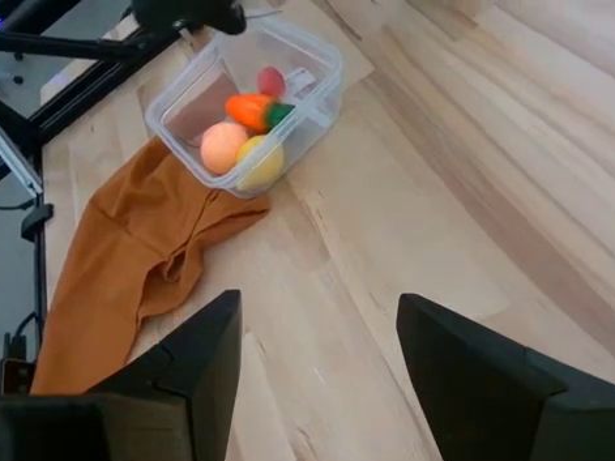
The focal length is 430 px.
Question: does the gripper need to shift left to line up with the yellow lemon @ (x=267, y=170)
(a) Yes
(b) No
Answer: a

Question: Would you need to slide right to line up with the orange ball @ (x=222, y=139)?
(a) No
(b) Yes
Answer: a

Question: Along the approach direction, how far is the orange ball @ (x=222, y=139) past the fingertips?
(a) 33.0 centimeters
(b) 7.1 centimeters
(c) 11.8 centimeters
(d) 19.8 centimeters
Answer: a

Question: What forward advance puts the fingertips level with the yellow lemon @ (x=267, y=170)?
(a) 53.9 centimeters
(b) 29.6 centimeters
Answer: b

